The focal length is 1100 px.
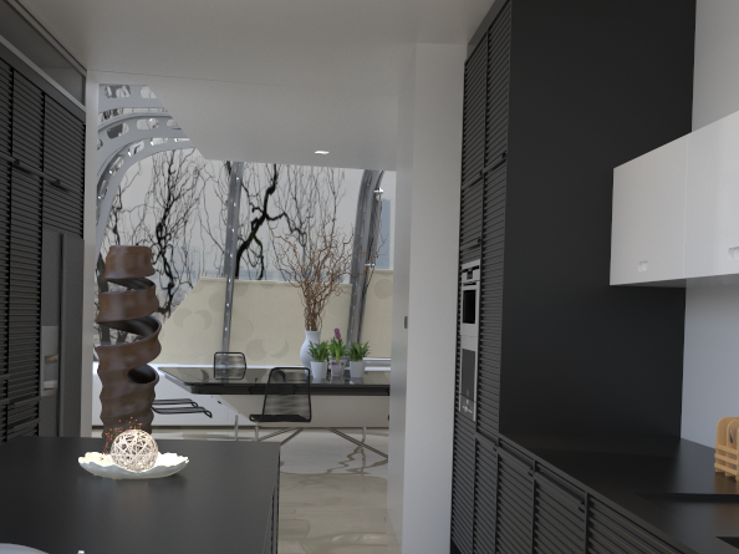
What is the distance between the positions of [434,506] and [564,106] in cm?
249

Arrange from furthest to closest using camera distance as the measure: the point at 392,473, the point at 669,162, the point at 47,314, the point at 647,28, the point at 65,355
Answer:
the point at 392,473, the point at 65,355, the point at 47,314, the point at 647,28, the point at 669,162

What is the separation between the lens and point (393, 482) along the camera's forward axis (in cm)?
709

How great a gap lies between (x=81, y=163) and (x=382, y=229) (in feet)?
21.2

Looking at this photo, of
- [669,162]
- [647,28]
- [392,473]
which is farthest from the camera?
[392,473]

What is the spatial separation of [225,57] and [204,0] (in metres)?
1.23

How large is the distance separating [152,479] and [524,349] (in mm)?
2154

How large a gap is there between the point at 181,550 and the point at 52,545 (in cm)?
27

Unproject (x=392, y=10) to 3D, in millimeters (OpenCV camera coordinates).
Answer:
(114, -1342, 5682)

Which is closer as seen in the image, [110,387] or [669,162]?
[669,162]

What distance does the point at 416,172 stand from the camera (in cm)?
631

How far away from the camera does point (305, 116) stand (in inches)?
343

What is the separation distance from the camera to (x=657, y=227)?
4.29m

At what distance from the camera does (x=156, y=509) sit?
273 centimetres

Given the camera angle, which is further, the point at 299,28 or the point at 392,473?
the point at 392,473

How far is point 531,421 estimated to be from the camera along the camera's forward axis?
4875mm

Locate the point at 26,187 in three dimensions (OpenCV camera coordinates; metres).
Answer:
(-1.82, -0.47, 5.83)

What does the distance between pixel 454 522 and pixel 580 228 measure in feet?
6.76

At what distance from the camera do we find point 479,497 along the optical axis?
5344 mm

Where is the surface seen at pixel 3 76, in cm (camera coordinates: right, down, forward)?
(-179, -98, 542)

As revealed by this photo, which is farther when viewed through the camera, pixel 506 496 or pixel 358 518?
pixel 358 518

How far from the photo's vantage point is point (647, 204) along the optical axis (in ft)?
14.5

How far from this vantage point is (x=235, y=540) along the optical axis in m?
2.38
